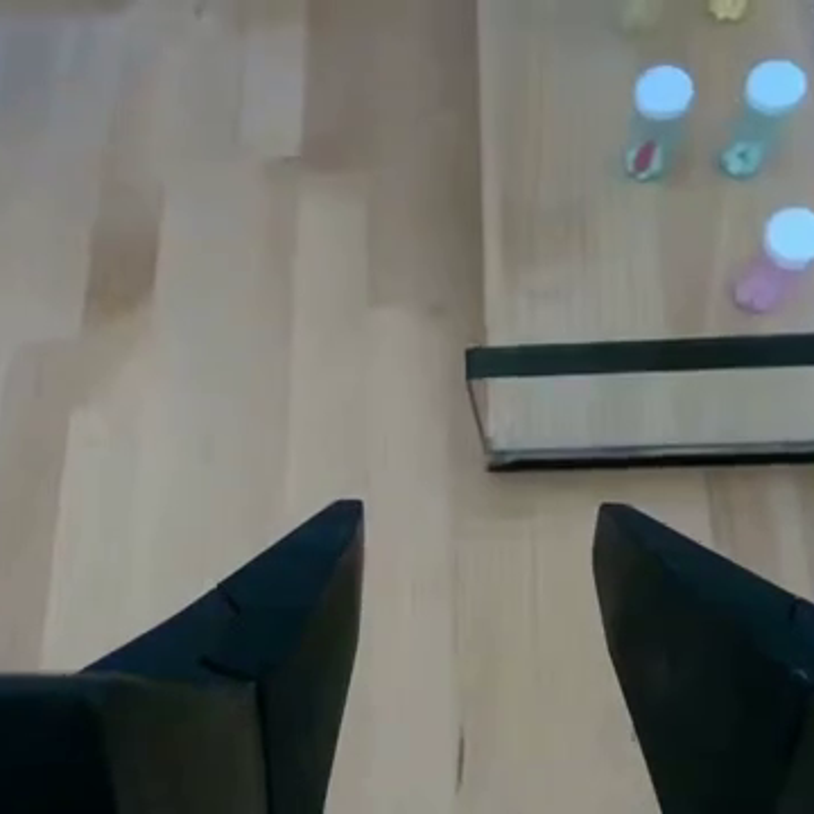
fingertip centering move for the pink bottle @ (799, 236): 0.16 m to the right, 0.02 m up
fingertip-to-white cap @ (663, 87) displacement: 0.11 m to the right, 0.08 m up, 0.28 m forward
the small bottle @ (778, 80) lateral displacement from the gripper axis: 0.16 m to the right
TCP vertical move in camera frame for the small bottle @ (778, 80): up
